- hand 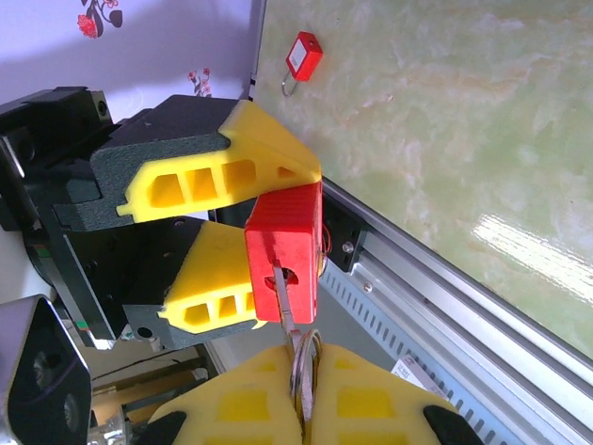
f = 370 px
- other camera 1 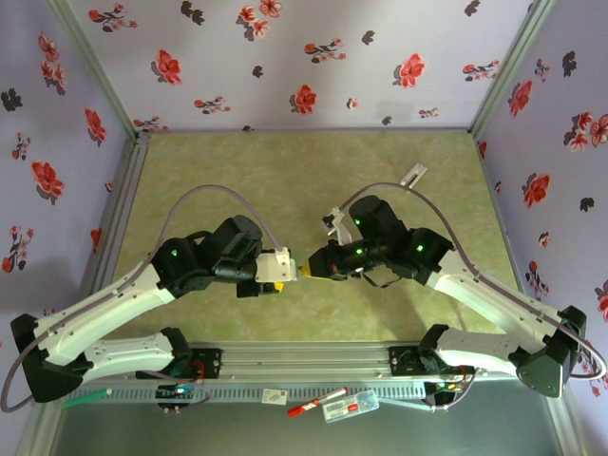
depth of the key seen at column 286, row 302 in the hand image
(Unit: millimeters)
roughly 95 mm
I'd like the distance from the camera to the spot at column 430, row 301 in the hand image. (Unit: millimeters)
roughly 362 mm
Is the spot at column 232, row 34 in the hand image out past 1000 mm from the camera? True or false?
false
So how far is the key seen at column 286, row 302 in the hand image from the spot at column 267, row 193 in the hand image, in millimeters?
roughly 41 mm
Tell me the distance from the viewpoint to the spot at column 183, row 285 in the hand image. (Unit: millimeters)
roughly 140 mm
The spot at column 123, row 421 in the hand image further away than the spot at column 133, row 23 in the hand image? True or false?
true
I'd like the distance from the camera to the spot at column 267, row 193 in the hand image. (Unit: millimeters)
roughly 122 mm
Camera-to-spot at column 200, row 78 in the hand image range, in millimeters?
roughly 649 mm
